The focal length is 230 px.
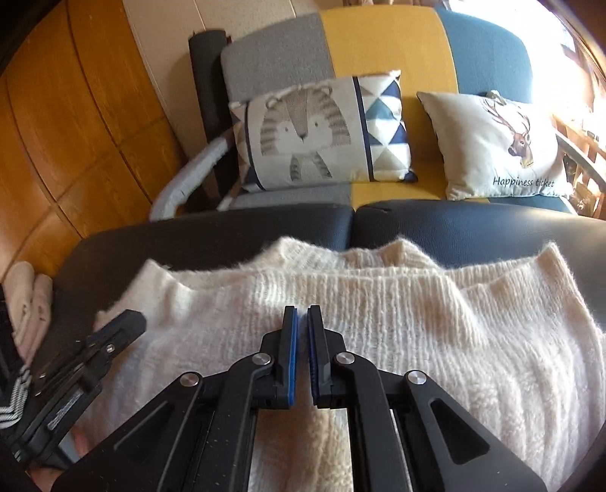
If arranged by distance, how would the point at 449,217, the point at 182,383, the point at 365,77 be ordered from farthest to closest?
the point at 365,77 > the point at 449,217 > the point at 182,383

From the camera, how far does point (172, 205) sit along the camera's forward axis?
47.9 cm

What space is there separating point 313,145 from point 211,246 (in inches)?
16.94

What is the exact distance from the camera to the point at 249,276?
15.5cm

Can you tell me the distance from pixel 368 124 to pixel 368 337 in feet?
1.795

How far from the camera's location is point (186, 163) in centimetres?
117.0

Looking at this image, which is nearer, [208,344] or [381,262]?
[208,344]

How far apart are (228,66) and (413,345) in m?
0.899

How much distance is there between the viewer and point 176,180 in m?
0.522

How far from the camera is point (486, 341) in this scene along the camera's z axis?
9.0 centimetres

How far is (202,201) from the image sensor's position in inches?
49.04

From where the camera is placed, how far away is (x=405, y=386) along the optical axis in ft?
0.203

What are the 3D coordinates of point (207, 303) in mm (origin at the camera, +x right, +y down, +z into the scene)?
(-64, 36, 153)

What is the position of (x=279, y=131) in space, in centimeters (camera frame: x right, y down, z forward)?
(-5.2, -33.1, 57.3)

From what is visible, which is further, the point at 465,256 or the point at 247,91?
the point at 247,91

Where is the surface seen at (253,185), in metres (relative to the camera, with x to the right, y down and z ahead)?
(-0.136, -0.204, 0.678)

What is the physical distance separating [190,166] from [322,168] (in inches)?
14.32

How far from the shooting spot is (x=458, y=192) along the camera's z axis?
18.03 inches

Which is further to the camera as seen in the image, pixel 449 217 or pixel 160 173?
pixel 160 173

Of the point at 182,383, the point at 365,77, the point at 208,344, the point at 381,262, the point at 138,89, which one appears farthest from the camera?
the point at 138,89

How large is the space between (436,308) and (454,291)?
0.052 ft

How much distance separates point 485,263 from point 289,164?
0.547 metres

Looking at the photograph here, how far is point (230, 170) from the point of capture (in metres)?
0.850
